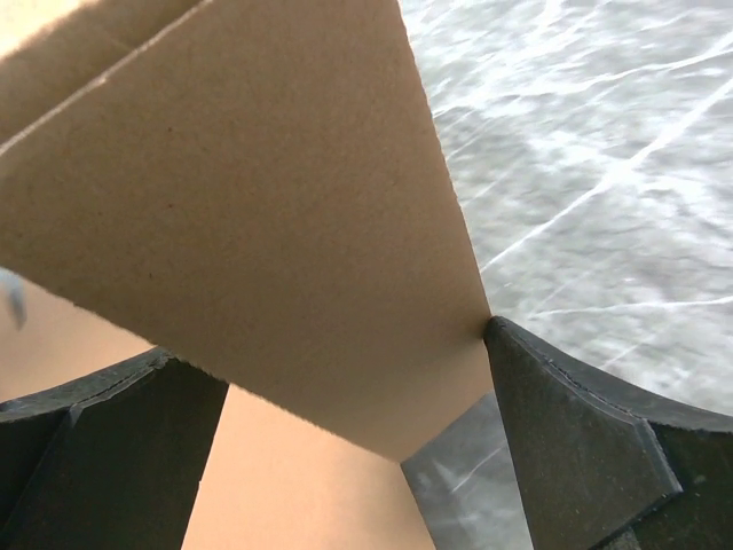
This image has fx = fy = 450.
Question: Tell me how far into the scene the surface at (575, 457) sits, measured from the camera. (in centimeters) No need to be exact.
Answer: Approximately 8 cm.

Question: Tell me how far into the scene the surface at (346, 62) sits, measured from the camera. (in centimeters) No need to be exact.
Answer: Approximately 7 cm.

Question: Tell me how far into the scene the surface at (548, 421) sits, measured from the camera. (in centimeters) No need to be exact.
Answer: Approximately 10 cm.

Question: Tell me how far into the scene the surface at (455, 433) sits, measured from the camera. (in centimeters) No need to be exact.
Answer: Approximately 22 cm.

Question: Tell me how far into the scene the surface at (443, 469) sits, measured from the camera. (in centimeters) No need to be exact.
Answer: Approximately 21 cm.

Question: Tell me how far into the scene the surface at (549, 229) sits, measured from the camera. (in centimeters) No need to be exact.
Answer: Approximately 24 cm.

